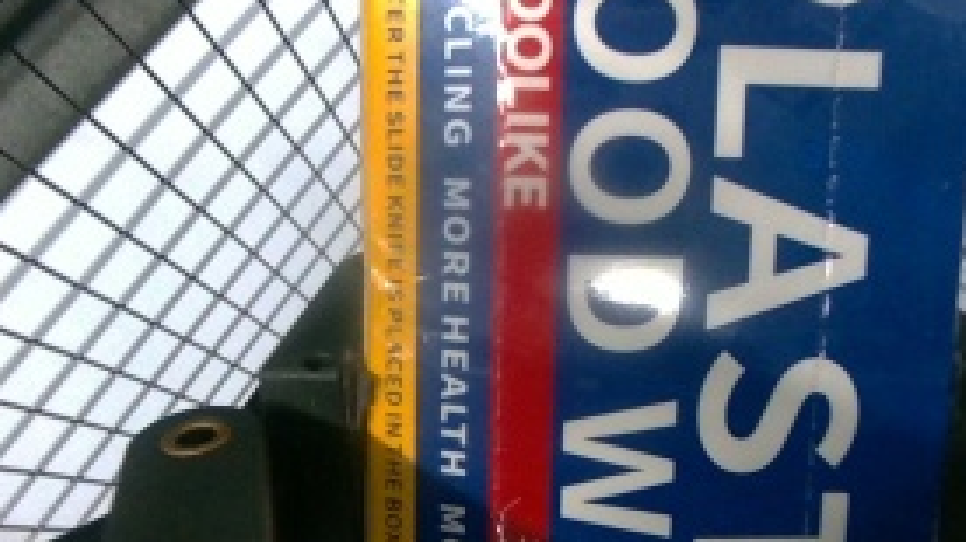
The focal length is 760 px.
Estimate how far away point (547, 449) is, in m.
0.059
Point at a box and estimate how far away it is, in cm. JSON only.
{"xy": [677, 26], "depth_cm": 5.4}
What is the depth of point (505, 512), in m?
0.060
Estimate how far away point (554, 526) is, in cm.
6.0
